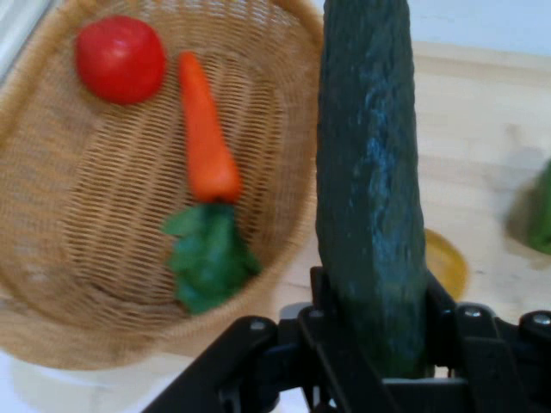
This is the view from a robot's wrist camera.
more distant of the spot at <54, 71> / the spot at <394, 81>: spot at <54, 71>
